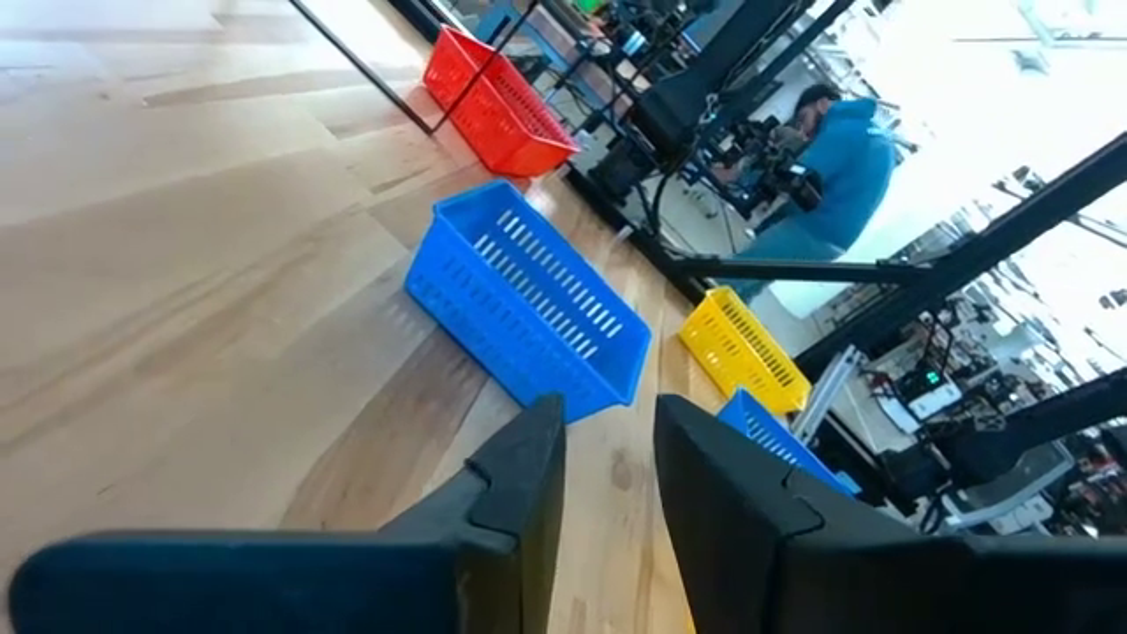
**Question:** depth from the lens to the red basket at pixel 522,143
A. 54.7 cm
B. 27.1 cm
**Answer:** A

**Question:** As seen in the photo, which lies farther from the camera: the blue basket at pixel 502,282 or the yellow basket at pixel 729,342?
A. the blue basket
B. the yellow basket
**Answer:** B

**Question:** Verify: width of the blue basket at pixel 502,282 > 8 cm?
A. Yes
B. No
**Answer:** A

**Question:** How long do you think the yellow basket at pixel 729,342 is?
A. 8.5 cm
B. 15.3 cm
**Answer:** B

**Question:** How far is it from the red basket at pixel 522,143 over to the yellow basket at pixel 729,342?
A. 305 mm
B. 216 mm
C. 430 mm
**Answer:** A

